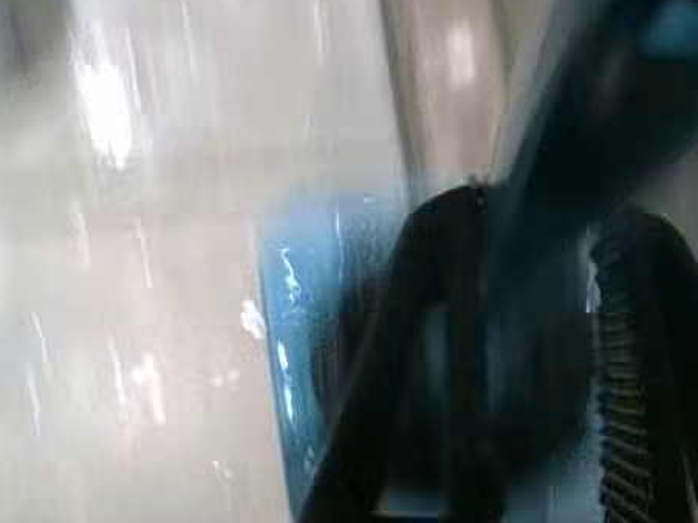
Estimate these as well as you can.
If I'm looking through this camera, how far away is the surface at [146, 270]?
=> Roughly 40.9 centimeters
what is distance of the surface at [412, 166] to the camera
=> Roughly 42.5 centimeters
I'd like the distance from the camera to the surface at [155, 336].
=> Roughly 40.6 centimeters
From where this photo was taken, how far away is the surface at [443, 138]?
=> Roughly 41.8 centimeters
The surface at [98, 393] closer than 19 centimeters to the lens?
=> No
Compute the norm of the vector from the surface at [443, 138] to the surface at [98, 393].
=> Roughly 17.4 centimeters
